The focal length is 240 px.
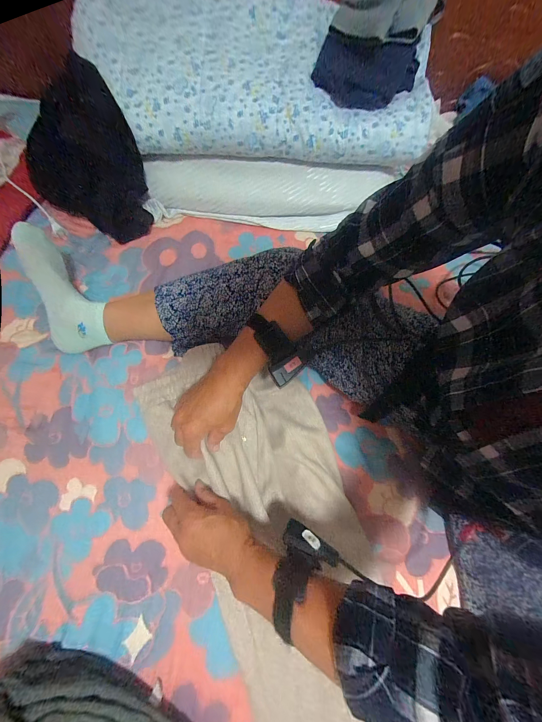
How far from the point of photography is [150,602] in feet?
1.215

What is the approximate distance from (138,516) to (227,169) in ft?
2.260

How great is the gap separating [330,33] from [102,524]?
0.957 m

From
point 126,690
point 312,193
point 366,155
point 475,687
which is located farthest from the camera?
point 312,193

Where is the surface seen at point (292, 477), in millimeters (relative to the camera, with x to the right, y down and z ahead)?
(36, 196, 413)

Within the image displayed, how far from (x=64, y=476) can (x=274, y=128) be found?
0.730m

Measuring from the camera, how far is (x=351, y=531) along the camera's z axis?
389 millimetres

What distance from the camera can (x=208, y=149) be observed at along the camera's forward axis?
485 mm

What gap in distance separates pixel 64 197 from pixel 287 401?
667 mm

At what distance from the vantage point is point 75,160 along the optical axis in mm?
509

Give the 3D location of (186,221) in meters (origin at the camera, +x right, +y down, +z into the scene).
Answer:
(-0.196, -0.325, 0.570)

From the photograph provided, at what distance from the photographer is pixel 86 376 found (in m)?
0.473

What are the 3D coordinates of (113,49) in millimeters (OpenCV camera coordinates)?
(-279, -554, 435)

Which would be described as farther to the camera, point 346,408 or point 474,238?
point 346,408

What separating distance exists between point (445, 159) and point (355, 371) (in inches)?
10.99

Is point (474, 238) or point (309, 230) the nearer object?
point (474, 238)

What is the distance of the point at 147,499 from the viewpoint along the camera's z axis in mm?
414

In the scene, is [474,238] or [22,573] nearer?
[474,238]

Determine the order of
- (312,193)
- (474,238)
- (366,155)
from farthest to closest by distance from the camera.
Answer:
(312,193), (366,155), (474,238)

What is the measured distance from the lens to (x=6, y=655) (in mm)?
340

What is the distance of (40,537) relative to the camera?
39.1 centimetres

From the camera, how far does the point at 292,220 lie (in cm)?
58.0

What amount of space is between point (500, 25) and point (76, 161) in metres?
1.028
